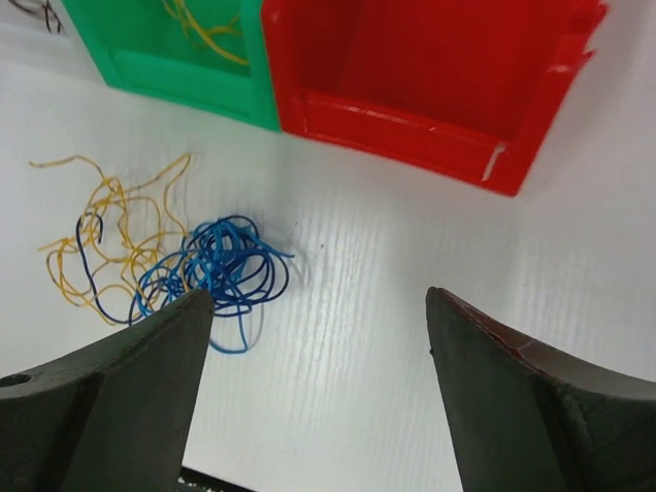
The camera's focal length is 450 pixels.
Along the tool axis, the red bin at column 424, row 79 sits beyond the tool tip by 13.5 centimeters.
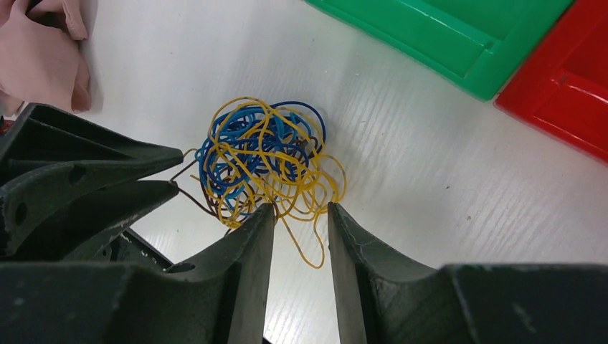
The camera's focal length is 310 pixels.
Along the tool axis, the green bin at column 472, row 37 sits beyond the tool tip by 4.8 centimeters.
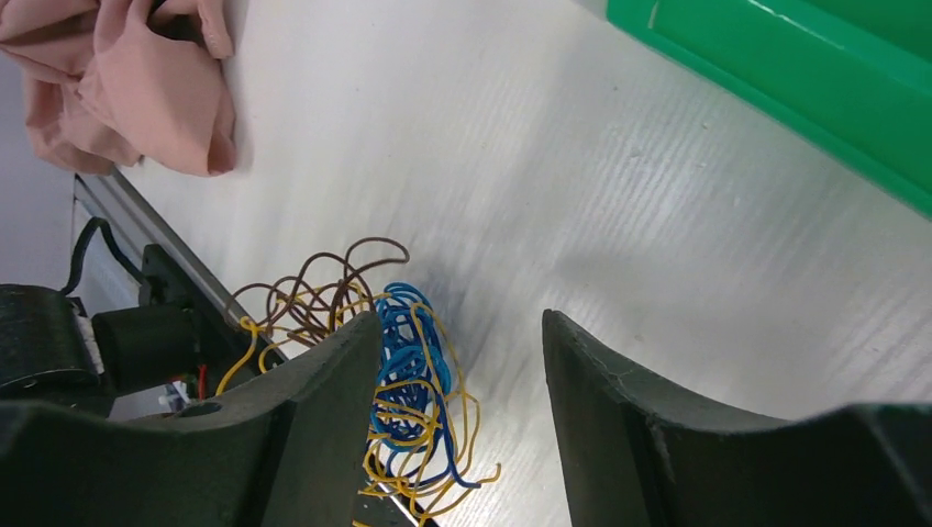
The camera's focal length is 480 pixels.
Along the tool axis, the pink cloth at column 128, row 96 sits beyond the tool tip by 18.9 centimeters.
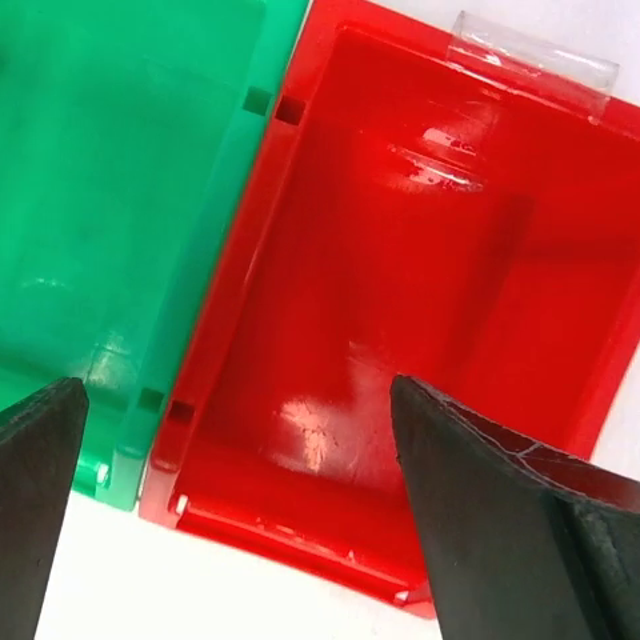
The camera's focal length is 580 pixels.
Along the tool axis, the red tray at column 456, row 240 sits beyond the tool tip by 9.3 centimeters.
